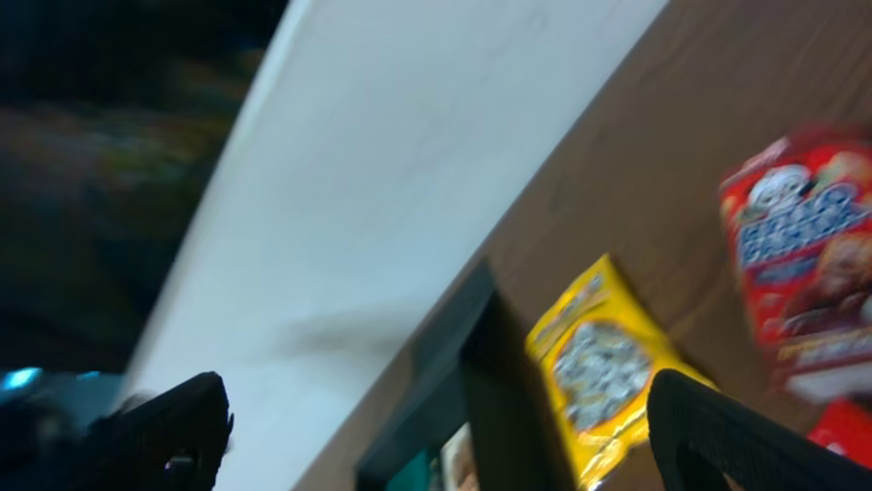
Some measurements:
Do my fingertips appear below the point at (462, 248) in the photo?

Yes.

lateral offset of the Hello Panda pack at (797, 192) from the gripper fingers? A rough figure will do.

Around 20 cm right.

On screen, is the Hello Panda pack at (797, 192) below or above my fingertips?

The Hello Panda pack at (797, 192) appears above the fingertips in the picture.

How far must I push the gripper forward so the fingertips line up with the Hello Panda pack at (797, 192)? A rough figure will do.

That'd be 16 cm.

